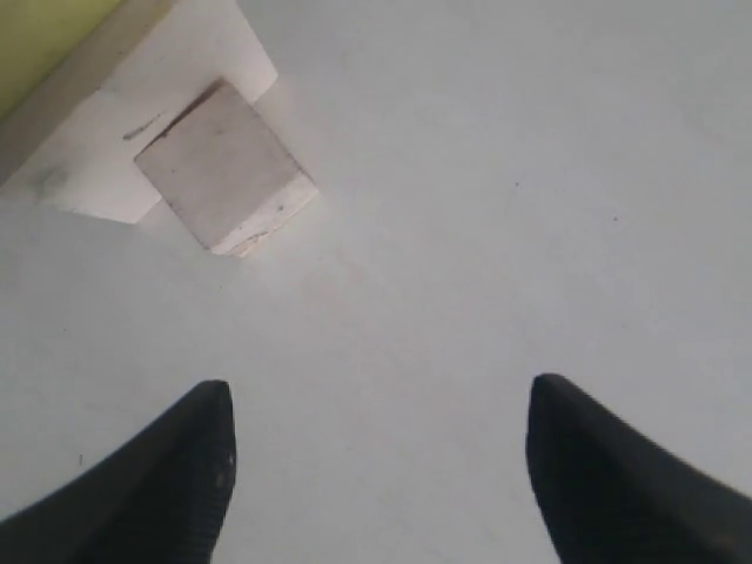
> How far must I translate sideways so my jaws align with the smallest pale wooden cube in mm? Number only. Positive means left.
50
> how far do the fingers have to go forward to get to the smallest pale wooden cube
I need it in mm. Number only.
82
